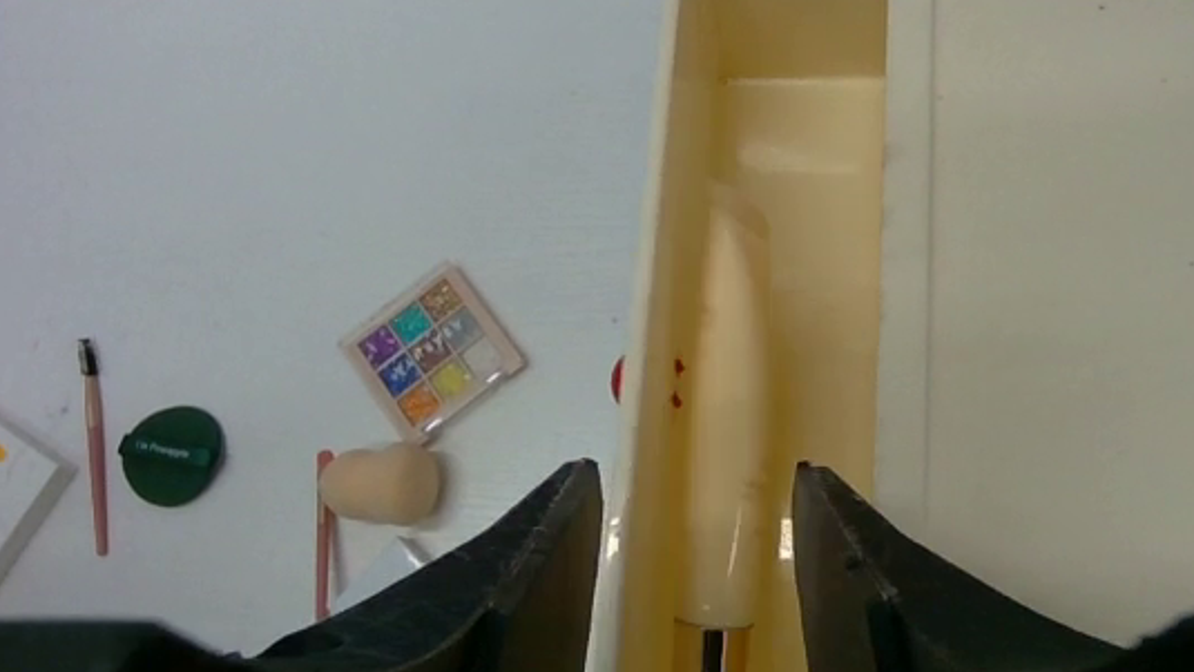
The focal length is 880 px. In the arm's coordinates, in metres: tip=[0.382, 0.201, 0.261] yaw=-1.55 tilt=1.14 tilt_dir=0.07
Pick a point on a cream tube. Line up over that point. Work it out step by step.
Cream tube: at (728, 521)
Spot straight below the gripper: (721, 514)
Offset right in the picture: about 0.001 m
Offset up in the picture: about -0.002 m
Picture right, in the arm's axes = (cos(yaw), sin(yaw)) = (cos(-1.55), sin(-1.55)) = (0.021, -1.000)
Picture up, in the arm's axes = (-sin(yaw), cos(yaw)) = (1.000, 0.021)
Move = offset right * picture right + offset up * picture up = 0.001 * (0.021, -1.000) + (-0.002) * (1.000, 0.021) = (-0.002, -0.001) m
Target = tip + move = (0.382, 0.201) + (-0.002, -0.001) = (0.380, 0.200) m
Distance to move = sqrt((-0.002)^2 + (-0.001)^2) = 0.002 m
Lined up to begin with (within 0.02 m)? 0.002 < 0.02, so yes
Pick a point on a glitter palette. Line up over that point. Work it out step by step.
Glitter palette: at (436, 351)
Spot straight below the gripper: (721, 514)
Offset right in the picture: about -0.165 m
Offset up in the picture: about 0.106 m
Picture right, in the arm's axes = (cos(yaw), sin(yaw)) = (cos(-1.55), sin(-1.55)) = (0.021, -1.000)
Picture up, in the arm's axes = (-sin(yaw), cos(yaw)) = (1.000, 0.021)
Move = offset right * picture right + offset up * picture up = -0.165 * (0.021, -1.000) + 0.106 * (1.000, 0.021) = (0.103, 0.167) m
Target = tip + move = (0.382, 0.201) + (0.103, 0.167) = (0.485, 0.368) m
Distance to move = sqrt(0.103^2 + 0.167^2) = 0.196 m
Lined up to begin with (within 0.02 m)? 0.196 >= 0.02, so no
